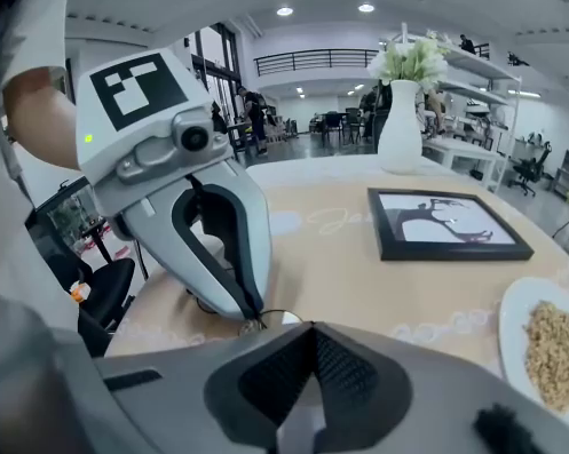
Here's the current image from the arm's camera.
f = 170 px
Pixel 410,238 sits 14.7 cm from the camera.
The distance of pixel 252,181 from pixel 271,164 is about 46.8 cm.
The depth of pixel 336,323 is 10.8 cm.
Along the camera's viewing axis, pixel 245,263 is 11.2 cm out.
